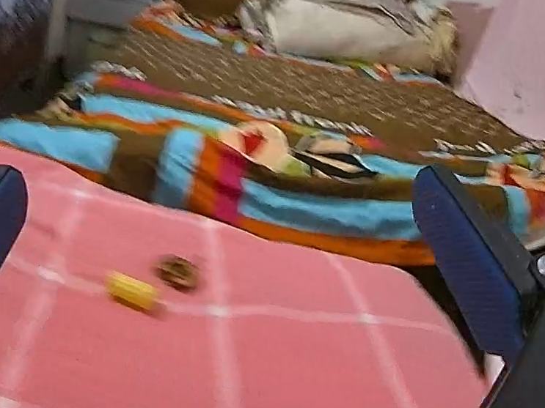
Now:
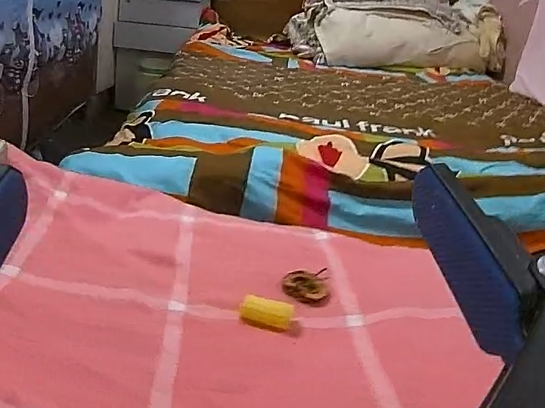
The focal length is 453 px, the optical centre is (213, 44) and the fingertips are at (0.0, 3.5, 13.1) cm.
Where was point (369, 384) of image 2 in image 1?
[220, 374]
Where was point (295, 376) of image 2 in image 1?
[151, 357]
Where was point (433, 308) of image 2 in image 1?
[304, 308]
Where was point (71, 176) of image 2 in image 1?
out of view
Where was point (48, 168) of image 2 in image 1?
out of view
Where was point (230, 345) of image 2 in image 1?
[95, 319]
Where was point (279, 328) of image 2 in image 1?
[144, 308]
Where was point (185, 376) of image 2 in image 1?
[46, 342]
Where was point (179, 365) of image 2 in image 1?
[43, 331]
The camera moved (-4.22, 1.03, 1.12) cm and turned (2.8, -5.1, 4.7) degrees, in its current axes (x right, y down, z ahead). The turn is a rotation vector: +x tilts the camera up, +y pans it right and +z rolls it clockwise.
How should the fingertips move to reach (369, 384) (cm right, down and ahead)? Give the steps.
In image 1: (220, 374)
Lens distortion: too large to triangulate
Depth ≈ 16.1 cm
Right of the camera ≈ 7.5 cm
Down from the camera ≈ 16.4 cm
Offset = (right, down, depth) - fingertips = (7.5, 16.4, 16.1) - (0.0, 3.5, 13.1) = (7.5, 12.9, 3.0) cm
Between the fingers? no
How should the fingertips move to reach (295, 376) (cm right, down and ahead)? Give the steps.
In image 1: (151, 357)
Lens distortion: too large to triangulate
Depth ≈ 17.1 cm
Right of the camera ≈ 4.0 cm
Down from the camera ≈ 16.0 cm
Offset = (right, down, depth) - fingertips = (4.0, 16.0, 17.1) - (0.0, 3.5, 13.1) = (4.0, 12.5, 4.0) cm
Between the fingers? no
